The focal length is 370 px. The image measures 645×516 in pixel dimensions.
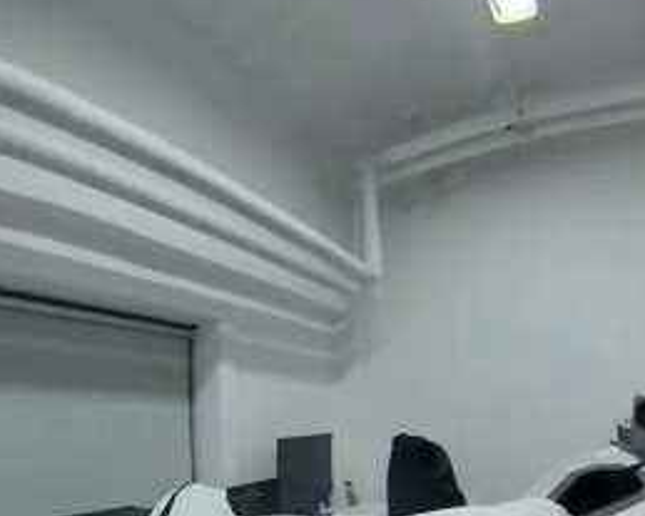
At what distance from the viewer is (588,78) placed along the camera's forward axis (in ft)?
6.467

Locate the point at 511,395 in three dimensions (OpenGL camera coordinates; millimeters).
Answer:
(1003, -682, -1731)

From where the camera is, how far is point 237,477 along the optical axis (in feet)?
5.106

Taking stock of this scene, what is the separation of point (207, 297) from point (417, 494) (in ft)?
4.173

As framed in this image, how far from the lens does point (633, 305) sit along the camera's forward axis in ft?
5.043

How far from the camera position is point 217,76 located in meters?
2.096

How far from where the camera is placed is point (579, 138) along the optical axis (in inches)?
80.50

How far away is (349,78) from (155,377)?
73.77 inches

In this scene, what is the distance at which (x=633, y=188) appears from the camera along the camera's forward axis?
175.3 cm

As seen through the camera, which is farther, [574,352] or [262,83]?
[262,83]

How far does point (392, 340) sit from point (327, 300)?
1.539 ft

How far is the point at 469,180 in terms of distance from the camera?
2369 mm

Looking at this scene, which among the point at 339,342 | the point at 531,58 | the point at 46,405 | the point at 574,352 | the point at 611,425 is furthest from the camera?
the point at 339,342

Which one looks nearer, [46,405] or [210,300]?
[46,405]

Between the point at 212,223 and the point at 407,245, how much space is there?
1.396 m

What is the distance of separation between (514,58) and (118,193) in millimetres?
2039

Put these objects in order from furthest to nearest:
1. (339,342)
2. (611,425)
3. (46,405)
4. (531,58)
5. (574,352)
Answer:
(339,342) > (531,58) > (574,352) > (611,425) > (46,405)

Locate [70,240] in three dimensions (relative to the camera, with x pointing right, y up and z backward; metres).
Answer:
(-0.907, 0.113, -1.335)

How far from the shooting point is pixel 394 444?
1404 millimetres

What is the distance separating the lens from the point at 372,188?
225.7 centimetres

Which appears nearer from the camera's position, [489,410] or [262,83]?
[489,410]

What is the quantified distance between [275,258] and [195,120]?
31.97 inches

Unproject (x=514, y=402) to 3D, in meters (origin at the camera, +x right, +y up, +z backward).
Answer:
(1.011, -0.717, -1.706)
